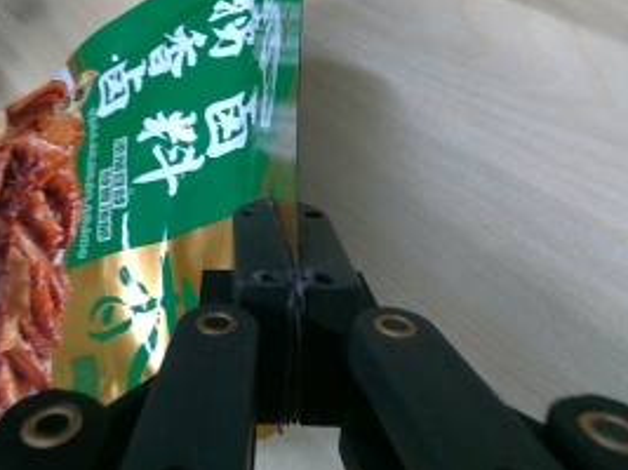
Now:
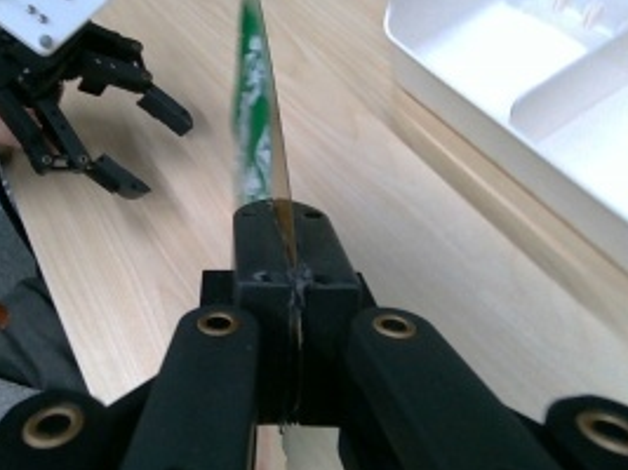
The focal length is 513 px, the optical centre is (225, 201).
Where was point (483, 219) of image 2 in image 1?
out of view
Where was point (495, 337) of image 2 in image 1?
[448, 115]
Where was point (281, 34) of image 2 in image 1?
out of view
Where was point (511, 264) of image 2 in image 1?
[460, 6]
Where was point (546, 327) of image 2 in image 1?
[528, 77]
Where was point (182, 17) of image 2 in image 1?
out of view
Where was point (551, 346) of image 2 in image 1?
[540, 102]
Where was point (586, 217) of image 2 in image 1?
out of view
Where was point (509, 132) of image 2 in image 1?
out of view
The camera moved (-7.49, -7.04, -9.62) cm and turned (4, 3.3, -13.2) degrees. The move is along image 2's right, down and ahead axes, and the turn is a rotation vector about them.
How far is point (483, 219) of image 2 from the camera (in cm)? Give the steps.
Same point in image 1: out of view, so can't triangulate
Depth: about 29.7 cm
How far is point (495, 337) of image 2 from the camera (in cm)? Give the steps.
Same point in image 1: (448, 115)
Lens distortion: small
Corrected for the turn = (448, 115) rotated by (-4, -3.3, 13.2) degrees = (422, 201)
Shift in y = 201 - 337 = -136 px
Pixels from centre = 201 - 201 = 0 px
Depth = (focal length * move down - pixels from centre * move ahead) / shift = (513 * (-7.04) - 0 * (-9.62)) / (-136) = (-3611.52 - 0) / (-136) = -3611.52 / (-136) = 26.6 cm
